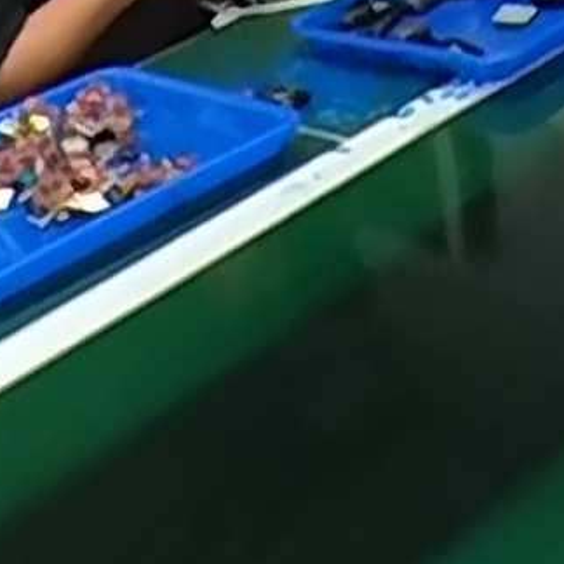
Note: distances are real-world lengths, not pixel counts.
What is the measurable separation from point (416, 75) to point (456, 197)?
1.494 meters

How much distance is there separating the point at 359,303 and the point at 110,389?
294 millimetres

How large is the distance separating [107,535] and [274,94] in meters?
0.623

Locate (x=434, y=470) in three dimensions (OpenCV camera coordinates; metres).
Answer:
(0.177, 0.219, 1.554)

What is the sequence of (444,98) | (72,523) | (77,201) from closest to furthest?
1. (77,201)
2. (444,98)
3. (72,523)

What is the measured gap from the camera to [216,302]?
1486 millimetres

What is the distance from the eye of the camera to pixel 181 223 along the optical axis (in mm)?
1005

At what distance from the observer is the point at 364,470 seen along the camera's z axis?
1.550 metres

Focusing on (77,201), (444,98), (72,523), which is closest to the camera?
(77,201)

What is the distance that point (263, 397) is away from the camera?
153.2cm

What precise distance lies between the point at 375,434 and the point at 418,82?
545mm

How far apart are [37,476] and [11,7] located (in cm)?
51.6

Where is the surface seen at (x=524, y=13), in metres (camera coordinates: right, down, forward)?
(0.213, -0.234, 1.205)

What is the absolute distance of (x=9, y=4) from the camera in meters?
1.251

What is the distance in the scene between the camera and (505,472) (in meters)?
1.588

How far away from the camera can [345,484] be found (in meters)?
1.547

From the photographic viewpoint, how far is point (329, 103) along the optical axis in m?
1.138

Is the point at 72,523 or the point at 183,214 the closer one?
the point at 183,214

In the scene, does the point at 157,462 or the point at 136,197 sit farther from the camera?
the point at 157,462

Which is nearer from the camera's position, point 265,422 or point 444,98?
point 444,98

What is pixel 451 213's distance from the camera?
8.765ft

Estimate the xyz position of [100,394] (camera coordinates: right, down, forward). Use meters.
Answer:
(-0.202, 0.125, 1.496)

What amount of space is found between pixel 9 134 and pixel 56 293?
0.628ft
